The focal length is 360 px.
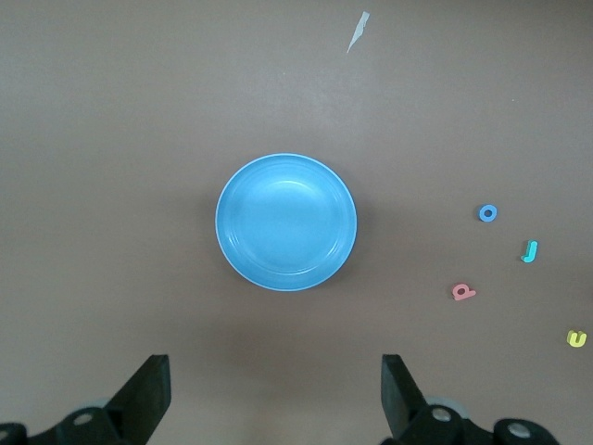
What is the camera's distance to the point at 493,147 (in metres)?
0.50

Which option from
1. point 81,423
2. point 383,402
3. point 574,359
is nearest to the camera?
point 81,423

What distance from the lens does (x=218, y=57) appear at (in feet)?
1.57

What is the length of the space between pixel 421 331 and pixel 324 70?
413mm

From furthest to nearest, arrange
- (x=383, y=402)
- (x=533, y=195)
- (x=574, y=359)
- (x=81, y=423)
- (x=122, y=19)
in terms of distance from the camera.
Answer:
(x=574, y=359) → (x=533, y=195) → (x=122, y=19) → (x=383, y=402) → (x=81, y=423)

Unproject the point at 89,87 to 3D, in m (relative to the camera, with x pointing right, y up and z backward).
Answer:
(-0.291, 0.192, -0.493)

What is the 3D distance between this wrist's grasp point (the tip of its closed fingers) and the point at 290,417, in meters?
0.51

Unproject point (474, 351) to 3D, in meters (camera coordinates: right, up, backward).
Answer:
(0.280, -0.200, -0.568)

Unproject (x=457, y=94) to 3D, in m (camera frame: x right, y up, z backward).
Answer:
(0.213, 0.179, -0.482)

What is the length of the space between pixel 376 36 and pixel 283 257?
32.6 centimetres

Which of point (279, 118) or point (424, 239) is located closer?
point (279, 118)

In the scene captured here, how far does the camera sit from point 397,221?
0.52 m

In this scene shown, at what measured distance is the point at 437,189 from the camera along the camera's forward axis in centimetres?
51.1

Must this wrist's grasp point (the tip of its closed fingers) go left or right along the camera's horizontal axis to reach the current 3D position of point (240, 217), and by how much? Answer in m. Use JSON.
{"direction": "left", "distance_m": 0.075}

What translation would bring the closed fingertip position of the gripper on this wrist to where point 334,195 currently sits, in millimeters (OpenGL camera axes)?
(59, 106, -341)

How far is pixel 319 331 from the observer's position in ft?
1.86

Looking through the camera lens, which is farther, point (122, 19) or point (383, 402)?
point (122, 19)

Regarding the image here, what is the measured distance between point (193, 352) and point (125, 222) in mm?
234

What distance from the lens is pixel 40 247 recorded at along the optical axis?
54.8cm

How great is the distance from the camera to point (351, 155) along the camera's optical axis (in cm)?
50.4

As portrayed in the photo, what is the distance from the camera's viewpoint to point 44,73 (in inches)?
19.31

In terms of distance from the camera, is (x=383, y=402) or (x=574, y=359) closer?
(x=383, y=402)

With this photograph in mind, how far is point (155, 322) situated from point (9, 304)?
0.774 feet

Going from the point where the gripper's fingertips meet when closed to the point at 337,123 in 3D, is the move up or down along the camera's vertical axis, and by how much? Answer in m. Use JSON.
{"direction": "up", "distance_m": 0.204}

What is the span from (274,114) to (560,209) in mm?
429

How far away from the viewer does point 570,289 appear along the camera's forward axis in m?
0.54

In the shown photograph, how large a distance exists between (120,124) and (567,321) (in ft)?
2.39
